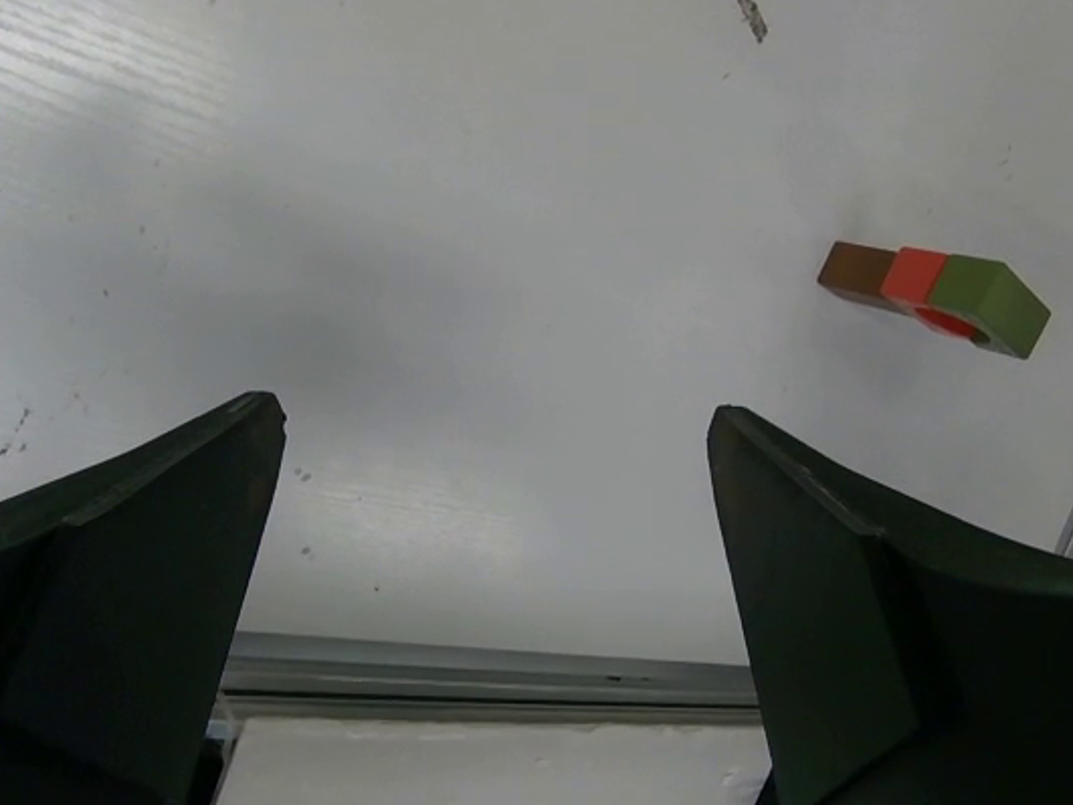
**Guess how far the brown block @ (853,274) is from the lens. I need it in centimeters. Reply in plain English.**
The distance between the lens and the brown block @ (853,274) is 47.8 centimeters.

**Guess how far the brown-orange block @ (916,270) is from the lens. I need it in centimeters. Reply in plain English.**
The distance between the lens and the brown-orange block @ (916,270) is 43.1 centimeters.

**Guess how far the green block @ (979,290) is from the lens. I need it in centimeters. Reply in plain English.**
The distance between the lens and the green block @ (979,290) is 39.8 centimeters.

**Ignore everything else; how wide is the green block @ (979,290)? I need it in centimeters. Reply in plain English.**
To fit around the green block @ (979,290), the fingers should spread 3.3 centimeters.

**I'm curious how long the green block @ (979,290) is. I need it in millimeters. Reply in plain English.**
The span of the green block @ (979,290) along its longest direction is 63 millimeters.

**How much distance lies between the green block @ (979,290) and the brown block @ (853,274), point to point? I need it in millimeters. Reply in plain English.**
The 3D distance between the green block @ (979,290) and the brown block @ (853,274) comes to 86 millimeters.

